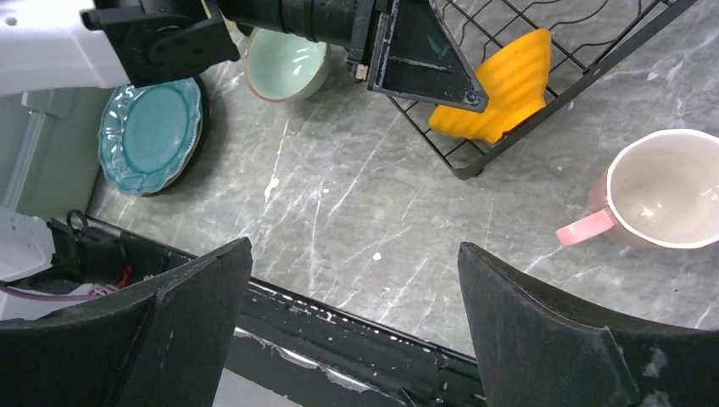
Sideways adjustment for the pink mug (millimetres)? Format: JSON Count right as positive.
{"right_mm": 258}
Does the pale green bowl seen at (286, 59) lie left or right of the jaws? Format: JSON
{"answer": "left"}
is the dish rack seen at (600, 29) more right than the gripper fingers
Format: JSON
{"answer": true}
How far ahead, along the approach direction, is the dish rack from the gripper fingers (millimetres)? Format: JSON
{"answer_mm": 286}
